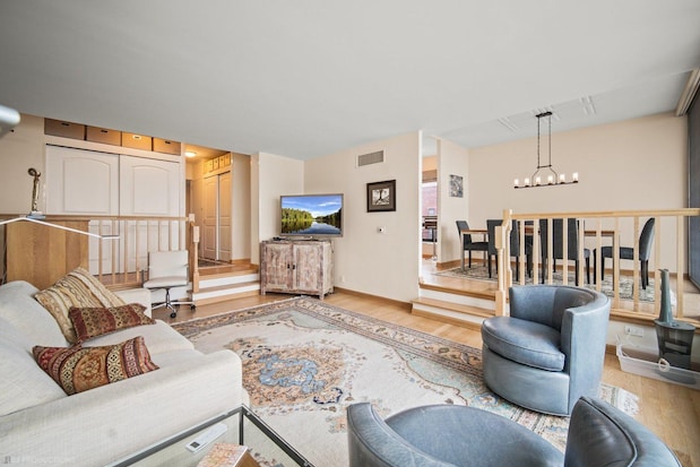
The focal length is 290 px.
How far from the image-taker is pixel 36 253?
239 cm

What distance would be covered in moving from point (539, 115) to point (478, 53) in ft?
9.80

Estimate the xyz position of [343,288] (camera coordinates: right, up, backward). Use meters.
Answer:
(-0.12, -0.97, -5.12)

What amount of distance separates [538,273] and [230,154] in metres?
6.30

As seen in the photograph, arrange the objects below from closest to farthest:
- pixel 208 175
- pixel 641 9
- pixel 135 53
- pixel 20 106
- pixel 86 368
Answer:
1. pixel 86 368
2. pixel 641 9
3. pixel 135 53
4. pixel 20 106
5. pixel 208 175

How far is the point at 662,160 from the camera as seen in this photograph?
4451 millimetres

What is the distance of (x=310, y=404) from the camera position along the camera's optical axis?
6.46ft

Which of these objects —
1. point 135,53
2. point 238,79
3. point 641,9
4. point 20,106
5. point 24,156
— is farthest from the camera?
point 24,156

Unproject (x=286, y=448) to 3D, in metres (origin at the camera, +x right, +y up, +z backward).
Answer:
(-0.23, -0.79, -1.09)

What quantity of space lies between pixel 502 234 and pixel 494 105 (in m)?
1.43

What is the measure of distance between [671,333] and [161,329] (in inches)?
152

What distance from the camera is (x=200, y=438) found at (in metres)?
1.11

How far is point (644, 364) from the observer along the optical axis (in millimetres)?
2311

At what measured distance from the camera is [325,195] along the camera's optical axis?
500 cm

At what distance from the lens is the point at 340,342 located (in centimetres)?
299

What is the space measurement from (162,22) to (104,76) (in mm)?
1123

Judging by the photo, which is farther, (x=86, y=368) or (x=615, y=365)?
(x=615, y=365)

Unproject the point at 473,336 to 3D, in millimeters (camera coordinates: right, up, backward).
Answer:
(1332, -1111, -3155)

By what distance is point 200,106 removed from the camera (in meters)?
3.24

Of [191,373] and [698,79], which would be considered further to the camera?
[698,79]

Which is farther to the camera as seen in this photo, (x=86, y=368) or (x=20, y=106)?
(x=20, y=106)

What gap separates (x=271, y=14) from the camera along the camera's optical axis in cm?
185

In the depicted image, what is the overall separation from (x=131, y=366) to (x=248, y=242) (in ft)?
17.4
